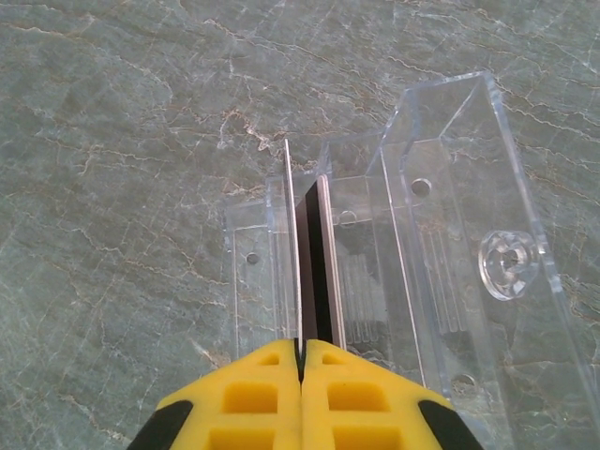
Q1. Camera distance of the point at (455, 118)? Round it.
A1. Estimated at 0.21 m.

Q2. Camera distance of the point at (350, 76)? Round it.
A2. Estimated at 0.22 m.

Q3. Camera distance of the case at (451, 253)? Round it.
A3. Estimated at 0.18 m.

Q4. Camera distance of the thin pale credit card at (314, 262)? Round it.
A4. Estimated at 0.12 m.

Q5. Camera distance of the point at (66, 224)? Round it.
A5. Estimated at 0.21 m.

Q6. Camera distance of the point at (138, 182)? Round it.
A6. Estimated at 0.22 m.

